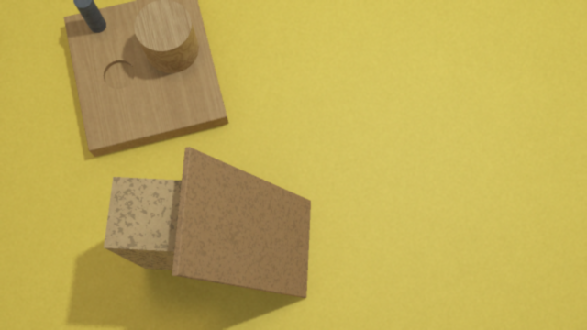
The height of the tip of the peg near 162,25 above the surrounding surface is 1.5 in.
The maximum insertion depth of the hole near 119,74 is 0.2 in.
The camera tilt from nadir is 16 degrees.
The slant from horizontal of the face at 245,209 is 60 degrees.
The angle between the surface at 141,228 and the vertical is 90 degrees.
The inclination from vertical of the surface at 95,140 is 90 degrees.
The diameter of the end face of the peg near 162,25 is 1.6 in.
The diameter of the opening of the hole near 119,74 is 0.9 in.
